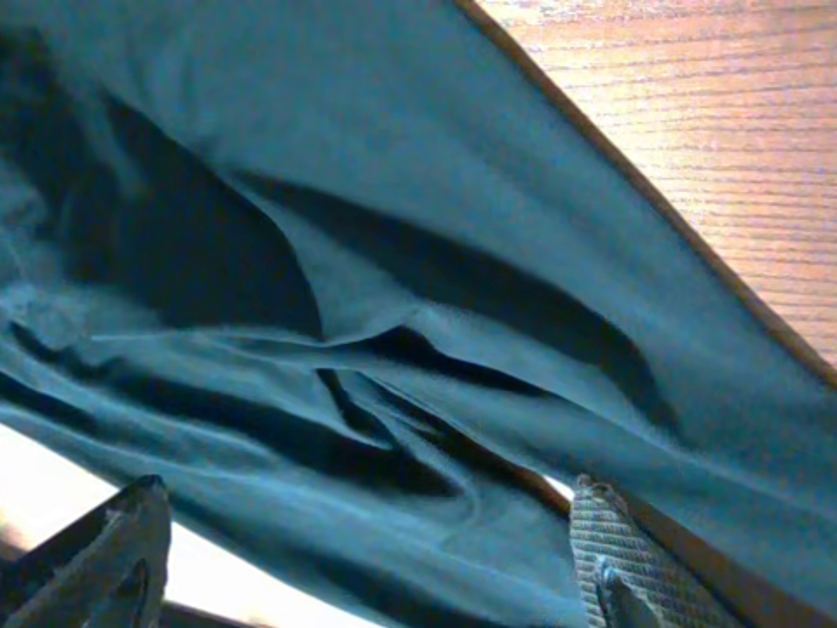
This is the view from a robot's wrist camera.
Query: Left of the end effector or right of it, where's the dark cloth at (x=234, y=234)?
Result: Left.
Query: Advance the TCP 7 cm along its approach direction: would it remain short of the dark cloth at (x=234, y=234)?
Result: Yes.
